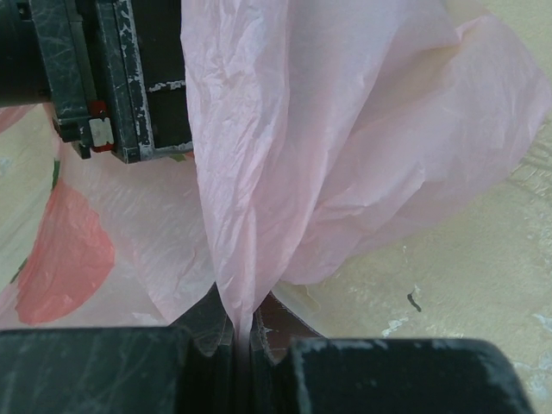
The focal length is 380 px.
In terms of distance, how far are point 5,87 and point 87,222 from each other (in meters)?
0.163

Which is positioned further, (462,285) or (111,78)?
(462,285)

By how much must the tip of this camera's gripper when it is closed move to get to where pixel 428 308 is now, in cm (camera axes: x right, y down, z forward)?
(11.2, 3.8, 10.3)

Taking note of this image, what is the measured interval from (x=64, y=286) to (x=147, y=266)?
0.242ft

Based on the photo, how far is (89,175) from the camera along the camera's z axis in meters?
0.278

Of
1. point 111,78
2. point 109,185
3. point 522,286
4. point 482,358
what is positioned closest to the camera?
point 482,358

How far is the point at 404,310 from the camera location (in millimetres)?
251

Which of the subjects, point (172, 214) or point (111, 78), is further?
point (172, 214)

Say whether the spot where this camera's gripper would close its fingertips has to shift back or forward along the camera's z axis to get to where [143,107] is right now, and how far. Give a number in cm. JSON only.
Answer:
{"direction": "back", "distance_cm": 1.9}

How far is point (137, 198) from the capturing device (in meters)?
0.268

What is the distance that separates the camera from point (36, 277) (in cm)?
27.6

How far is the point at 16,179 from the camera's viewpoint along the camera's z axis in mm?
299

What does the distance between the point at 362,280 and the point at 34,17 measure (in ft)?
0.741

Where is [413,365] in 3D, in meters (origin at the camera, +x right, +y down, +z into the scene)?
(0.012, 0.013, 0.032)

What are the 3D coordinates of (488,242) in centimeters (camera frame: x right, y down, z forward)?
(13.9, 2.4, 25.5)

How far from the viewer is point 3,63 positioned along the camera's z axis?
12.0 cm

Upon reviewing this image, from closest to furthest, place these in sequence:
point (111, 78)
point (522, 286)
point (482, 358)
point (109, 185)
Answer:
1. point (482, 358)
2. point (111, 78)
3. point (522, 286)
4. point (109, 185)

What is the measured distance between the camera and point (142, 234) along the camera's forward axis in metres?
0.261

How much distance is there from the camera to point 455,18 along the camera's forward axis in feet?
0.941

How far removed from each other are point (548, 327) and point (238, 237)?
0.786 ft

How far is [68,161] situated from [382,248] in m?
0.251

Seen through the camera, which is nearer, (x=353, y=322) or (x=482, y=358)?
(x=482, y=358)

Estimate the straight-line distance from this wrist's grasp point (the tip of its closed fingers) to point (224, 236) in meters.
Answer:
0.057

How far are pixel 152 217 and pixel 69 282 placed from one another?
0.083 metres

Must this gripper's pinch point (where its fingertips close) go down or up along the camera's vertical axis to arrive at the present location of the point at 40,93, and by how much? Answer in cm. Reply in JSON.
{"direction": "up", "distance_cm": 7.1}

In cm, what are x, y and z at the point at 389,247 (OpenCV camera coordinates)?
(7.6, 2.8, 25.9)

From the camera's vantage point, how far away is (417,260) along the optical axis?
10.09 inches
